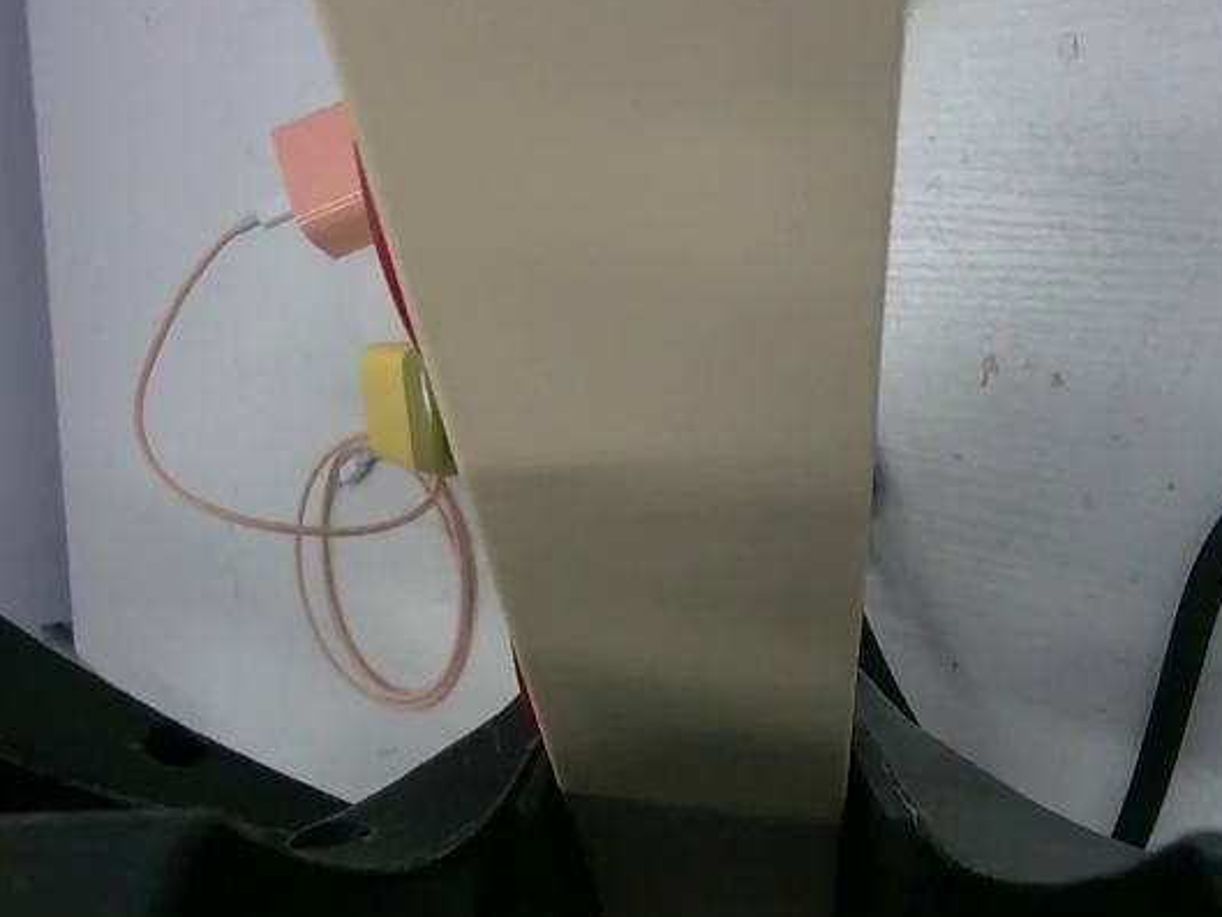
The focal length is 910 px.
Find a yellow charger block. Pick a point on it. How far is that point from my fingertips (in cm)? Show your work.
Where the fingertips would meet: pixel (709, 666), depth ≈ 14.9 cm
Yellow charger block: pixel (405, 426), depth ≈ 29.2 cm
Ahead = object depth - fingertip depth = 29.2 - 14.9 = 14.3 cm
Right of the fingertips ≈ -9.9 cm
Down from the fingertips ≈ -6.0 cm
Straight-line distance = sqrt(ahead^2 + right^2 + down^2) = sqrt(14.3^2 + (-9.9)^2 + (-6.0)^2) = 18.4 cm
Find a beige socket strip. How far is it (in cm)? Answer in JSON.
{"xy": [631, 183], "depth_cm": 5.6}
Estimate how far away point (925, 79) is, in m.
0.199
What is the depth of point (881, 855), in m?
0.082
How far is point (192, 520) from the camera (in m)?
0.476
